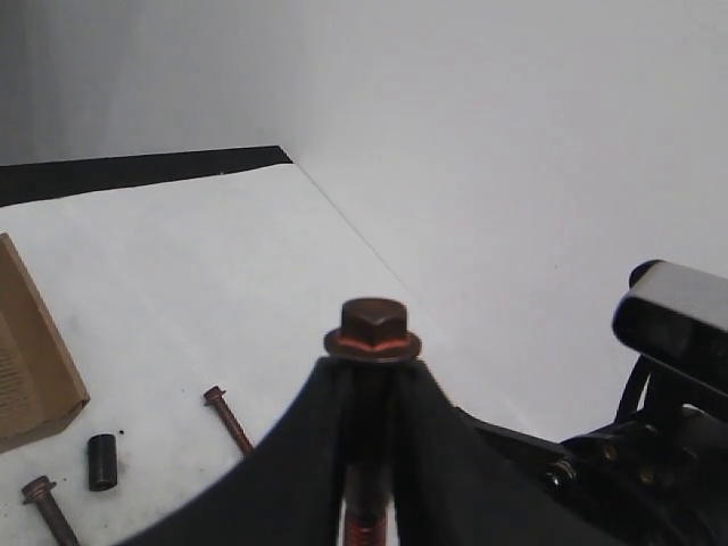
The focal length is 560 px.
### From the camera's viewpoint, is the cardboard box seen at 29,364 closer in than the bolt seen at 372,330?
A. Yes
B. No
B

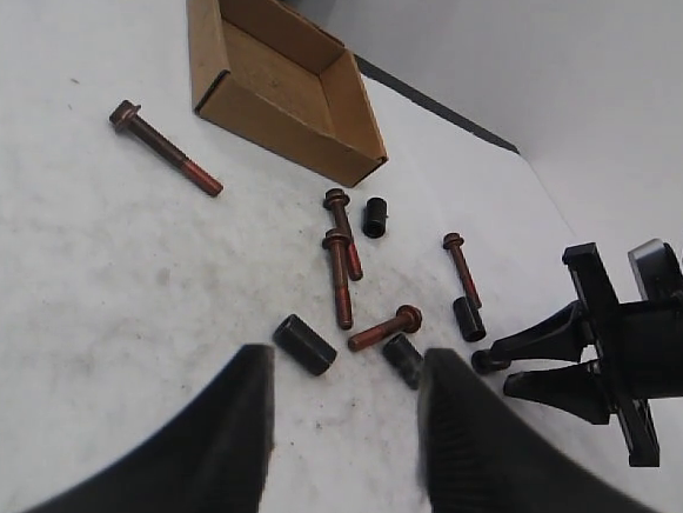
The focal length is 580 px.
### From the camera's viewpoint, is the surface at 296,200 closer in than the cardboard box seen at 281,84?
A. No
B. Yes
B

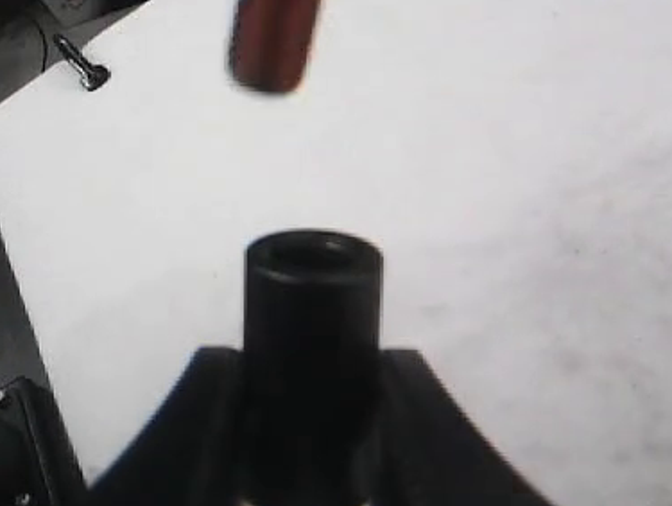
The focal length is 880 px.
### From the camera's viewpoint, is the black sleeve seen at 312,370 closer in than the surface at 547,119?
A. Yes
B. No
A

